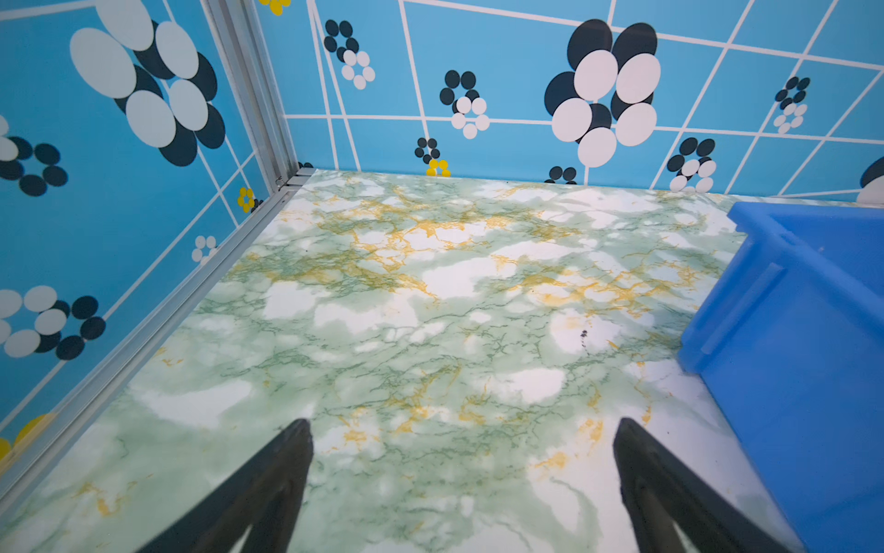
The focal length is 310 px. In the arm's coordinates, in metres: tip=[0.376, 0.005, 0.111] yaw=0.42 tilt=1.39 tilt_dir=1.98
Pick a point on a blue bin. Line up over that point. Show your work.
Blue bin: pixel (784, 335)
Going straight down, the gripper lands at: (440, 547)
Error right in the picture: about 0.179 m
Error up in the picture: about 0.063 m
Picture right, in the arm's axes = (cos(yaw), sin(yaw)) = (cos(0.42), sin(0.42)) = (0.913, 0.408)
Picture up, in the arm's axes = (-sin(yaw), cos(yaw)) = (-0.408, 0.913)
Move = error right * picture right + error up * picture up = 0.179 * (0.913, 0.408) + 0.063 * (-0.408, 0.913) = (0.138, 0.131) m
New position = tip + move = (0.376, 0.005) + (0.138, 0.131) = (0.514, 0.136) m
Distance to move = sqrt(0.138^2 + 0.131^2) = 0.190 m
Lined up before the move (within 0.02 m)? 0.190 >= 0.02, so no
